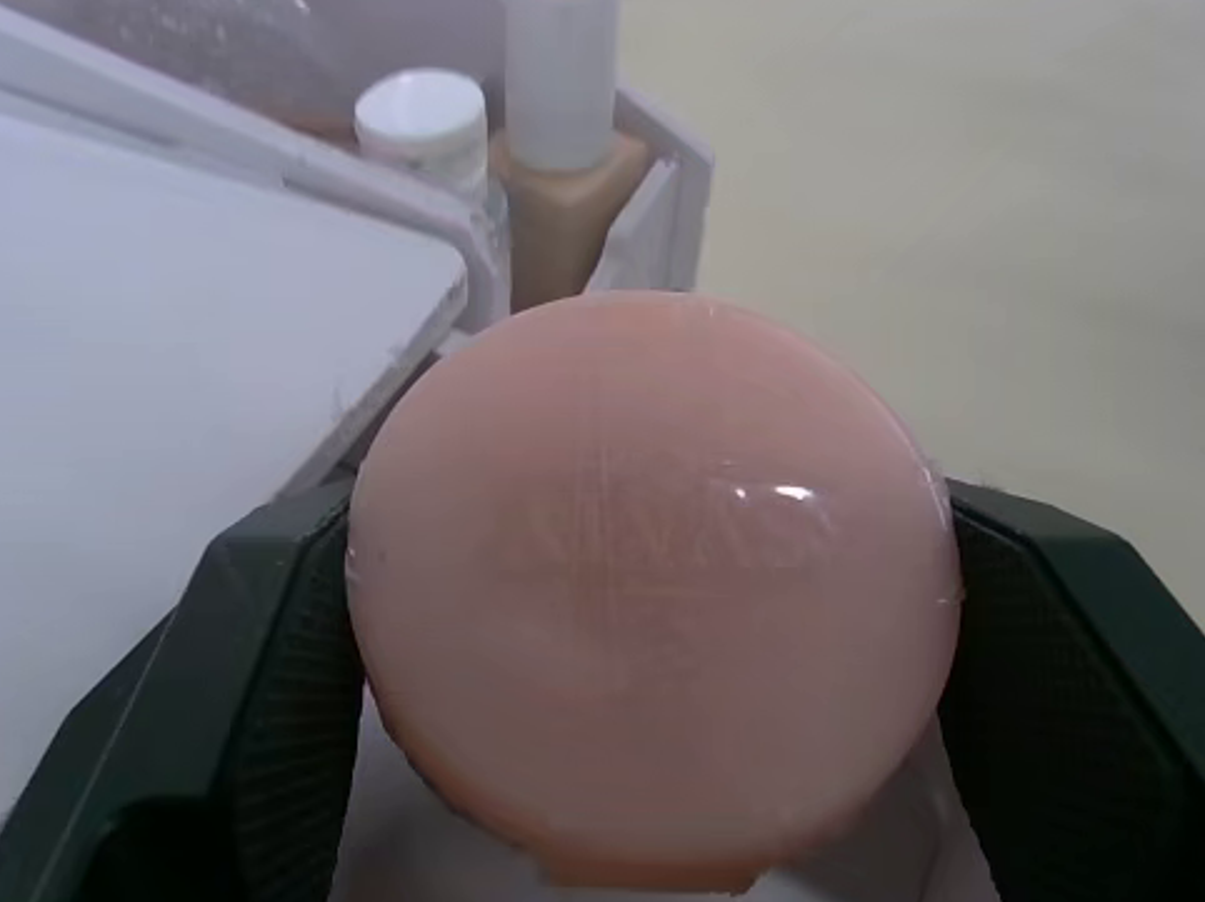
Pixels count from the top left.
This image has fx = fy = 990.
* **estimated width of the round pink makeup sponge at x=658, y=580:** 5.4 centimetres.
